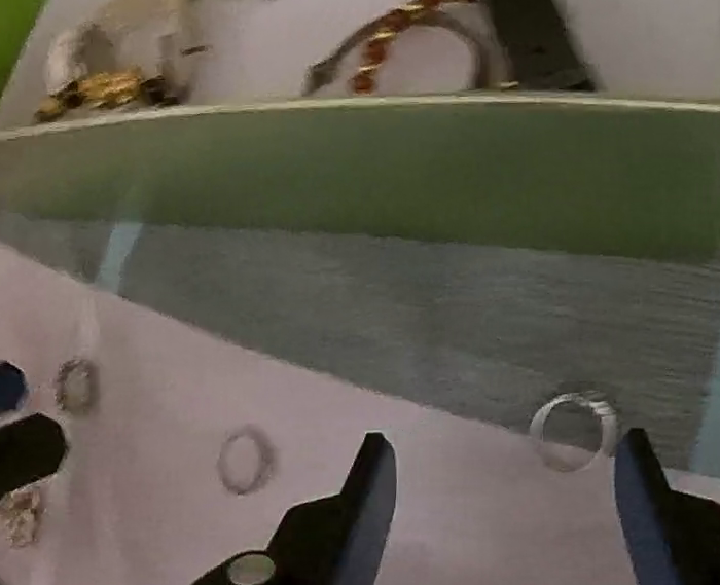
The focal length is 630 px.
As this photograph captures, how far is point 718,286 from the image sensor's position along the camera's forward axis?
0.135 m

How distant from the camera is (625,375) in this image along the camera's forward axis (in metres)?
0.140

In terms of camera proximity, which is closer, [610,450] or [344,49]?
[610,450]

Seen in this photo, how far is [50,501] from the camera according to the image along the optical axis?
0.701 ft

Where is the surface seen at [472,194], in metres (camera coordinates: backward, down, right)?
(-0.131, -0.021, 0.023)

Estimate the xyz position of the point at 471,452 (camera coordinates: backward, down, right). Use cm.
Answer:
(-15.2, 4.0, 2.7)

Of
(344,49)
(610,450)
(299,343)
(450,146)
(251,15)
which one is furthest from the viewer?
(251,15)

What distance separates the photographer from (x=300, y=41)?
0.215 m

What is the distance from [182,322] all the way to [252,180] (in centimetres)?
7.0

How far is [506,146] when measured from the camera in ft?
0.347

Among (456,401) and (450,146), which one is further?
(456,401)

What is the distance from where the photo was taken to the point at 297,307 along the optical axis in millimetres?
185

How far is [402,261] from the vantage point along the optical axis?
174 millimetres

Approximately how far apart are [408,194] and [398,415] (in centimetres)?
5.8

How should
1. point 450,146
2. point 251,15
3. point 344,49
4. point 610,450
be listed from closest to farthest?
point 450,146, point 610,450, point 344,49, point 251,15

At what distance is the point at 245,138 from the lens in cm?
12.7

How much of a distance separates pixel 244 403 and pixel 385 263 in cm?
5.9

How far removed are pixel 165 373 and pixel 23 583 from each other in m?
0.119

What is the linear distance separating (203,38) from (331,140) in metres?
0.153

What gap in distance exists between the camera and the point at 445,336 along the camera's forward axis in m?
0.163

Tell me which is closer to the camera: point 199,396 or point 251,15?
point 199,396

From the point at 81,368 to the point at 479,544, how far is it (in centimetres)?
15.7

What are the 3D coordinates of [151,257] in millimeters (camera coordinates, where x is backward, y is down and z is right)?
(-217, -12, -75)
